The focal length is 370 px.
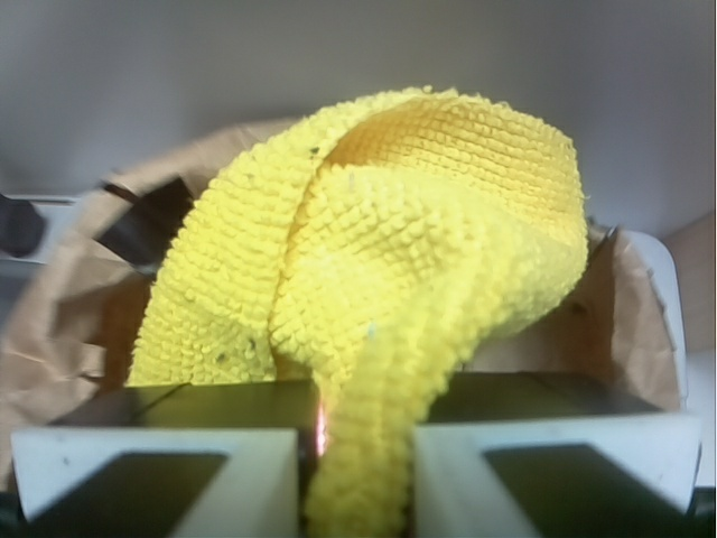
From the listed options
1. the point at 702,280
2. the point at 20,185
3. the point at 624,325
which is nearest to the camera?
the point at 624,325

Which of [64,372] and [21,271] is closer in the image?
[64,372]

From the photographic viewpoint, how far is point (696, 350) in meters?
0.202

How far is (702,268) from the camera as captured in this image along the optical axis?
19.8cm

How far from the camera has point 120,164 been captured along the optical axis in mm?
237

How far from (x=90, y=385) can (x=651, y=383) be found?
191 mm

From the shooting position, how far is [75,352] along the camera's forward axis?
0.133 metres

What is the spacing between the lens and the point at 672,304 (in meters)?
0.216

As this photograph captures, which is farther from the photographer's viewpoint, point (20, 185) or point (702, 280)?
point (20, 185)

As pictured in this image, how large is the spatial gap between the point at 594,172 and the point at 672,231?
0.287ft

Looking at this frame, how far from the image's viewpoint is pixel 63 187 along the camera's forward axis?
270mm

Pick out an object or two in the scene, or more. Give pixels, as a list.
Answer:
- yellow cloth [392, 281]

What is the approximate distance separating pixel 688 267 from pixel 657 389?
16.0cm

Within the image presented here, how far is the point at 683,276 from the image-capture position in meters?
0.214

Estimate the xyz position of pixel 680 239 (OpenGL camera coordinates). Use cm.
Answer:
(21.6, 2.2, -21.6)

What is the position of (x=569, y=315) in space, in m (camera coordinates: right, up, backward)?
(0.126, -0.023, -0.198)

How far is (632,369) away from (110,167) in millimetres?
299

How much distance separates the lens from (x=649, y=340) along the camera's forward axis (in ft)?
0.358
